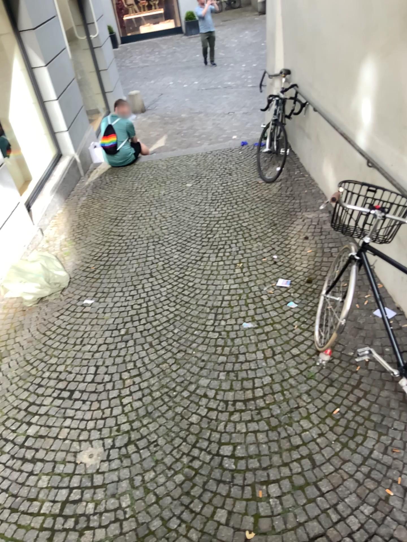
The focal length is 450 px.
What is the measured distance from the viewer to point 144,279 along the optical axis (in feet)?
12.6

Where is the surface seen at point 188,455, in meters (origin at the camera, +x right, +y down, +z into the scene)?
(-0.07, 1.00, 2.36)

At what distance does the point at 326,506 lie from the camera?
6.66ft

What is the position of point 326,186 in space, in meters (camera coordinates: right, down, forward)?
(1.21, -0.77, 4.37)

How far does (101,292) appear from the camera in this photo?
12.3ft

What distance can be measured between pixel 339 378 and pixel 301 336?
446 mm

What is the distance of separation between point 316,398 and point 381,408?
34 cm

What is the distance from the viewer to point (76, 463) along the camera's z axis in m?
2.41

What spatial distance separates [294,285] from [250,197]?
5.68 ft

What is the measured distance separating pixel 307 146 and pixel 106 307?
2.82 metres

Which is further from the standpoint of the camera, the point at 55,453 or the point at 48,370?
the point at 48,370

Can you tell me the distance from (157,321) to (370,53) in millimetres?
2302

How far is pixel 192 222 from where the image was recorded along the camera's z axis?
15.2 ft

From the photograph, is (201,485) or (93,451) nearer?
(201,485)

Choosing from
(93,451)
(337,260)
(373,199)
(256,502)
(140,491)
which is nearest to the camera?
(256,502)

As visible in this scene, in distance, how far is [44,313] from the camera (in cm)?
359

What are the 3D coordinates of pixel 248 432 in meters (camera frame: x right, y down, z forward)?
(0.25, 0.90, 2.42)

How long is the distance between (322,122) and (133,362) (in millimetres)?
2821

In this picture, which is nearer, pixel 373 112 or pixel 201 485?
pixel 201 485

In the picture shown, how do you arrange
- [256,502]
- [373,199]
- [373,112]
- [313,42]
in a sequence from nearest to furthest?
[256,502] < [373,112] < [373,199] < [313,42]

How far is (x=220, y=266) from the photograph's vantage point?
3.87 metres

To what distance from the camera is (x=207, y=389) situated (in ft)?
8.92

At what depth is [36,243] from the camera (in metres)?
4.50
